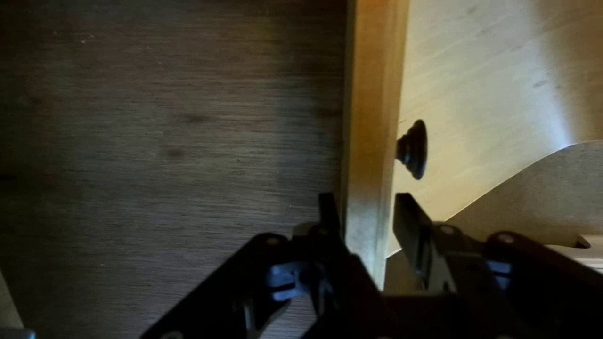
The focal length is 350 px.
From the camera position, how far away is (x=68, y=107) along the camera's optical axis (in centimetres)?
21.7

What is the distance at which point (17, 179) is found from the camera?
0.783ft

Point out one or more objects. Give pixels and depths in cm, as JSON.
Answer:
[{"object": "central topmost drawer", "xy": [374, 108], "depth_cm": 12.5}]

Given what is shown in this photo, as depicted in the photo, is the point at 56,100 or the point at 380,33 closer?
the point at 380,33

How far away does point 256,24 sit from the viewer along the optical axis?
19.1 cm

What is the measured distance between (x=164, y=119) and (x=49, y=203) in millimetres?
111

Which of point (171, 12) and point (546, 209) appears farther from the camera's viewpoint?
point (546, 209)

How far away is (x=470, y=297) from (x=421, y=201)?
39.2cm

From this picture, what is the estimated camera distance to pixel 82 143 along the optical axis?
0.739ft

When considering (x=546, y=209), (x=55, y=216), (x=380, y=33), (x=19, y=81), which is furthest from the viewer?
(x=546, y=209)

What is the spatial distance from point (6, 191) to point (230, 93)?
17.9 cm

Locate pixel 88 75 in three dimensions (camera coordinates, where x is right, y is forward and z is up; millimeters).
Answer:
(-129, 208, 58)

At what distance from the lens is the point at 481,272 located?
0.095 meters

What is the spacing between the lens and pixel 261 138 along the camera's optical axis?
8.48 inches

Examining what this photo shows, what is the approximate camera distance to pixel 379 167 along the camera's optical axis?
0.437 ft

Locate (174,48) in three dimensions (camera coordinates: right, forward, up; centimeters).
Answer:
(-7.4, 19.9, 7.1)

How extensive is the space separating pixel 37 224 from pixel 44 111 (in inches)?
3.47

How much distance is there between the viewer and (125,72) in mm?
206
